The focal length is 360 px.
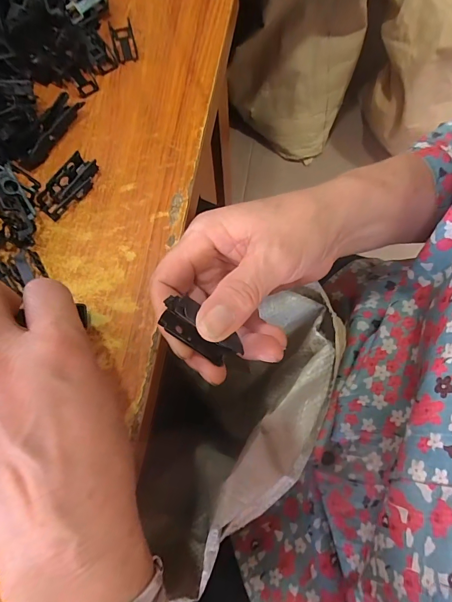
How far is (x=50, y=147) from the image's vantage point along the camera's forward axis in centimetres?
29.0

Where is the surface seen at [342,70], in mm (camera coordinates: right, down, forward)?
(283, -561, 879)

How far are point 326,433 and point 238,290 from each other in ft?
0.65

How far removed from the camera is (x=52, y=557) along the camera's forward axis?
14.3 cm

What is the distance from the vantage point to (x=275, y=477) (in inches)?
11.45

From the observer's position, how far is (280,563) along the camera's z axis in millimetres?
334

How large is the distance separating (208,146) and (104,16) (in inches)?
10.06

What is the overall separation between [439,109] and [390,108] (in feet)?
0.32

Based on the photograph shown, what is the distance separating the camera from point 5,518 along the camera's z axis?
0.15 metres

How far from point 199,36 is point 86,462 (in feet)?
1.14

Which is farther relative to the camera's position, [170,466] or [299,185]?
[299,185]

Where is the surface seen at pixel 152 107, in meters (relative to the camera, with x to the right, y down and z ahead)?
(-0.060, -0.160, 0.298)

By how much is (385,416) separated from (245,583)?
0.20m

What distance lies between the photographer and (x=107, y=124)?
0.30m

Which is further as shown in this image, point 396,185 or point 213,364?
point 396,185

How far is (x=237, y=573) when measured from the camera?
0.33 m

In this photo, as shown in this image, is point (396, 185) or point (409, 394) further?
point (409, 394)

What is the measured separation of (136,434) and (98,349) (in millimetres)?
61

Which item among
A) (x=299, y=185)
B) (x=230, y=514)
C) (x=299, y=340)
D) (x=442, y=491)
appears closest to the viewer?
(x=442, y=491)

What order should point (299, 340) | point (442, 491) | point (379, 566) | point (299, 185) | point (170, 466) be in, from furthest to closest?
point (299, 185), point (170, 466), point (299, 340), point (379, 566), point (442, 491)

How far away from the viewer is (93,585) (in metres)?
0.14

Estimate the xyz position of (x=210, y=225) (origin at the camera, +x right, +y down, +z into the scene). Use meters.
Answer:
(-0.009, -0.043, 0.207)

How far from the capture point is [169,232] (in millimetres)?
266
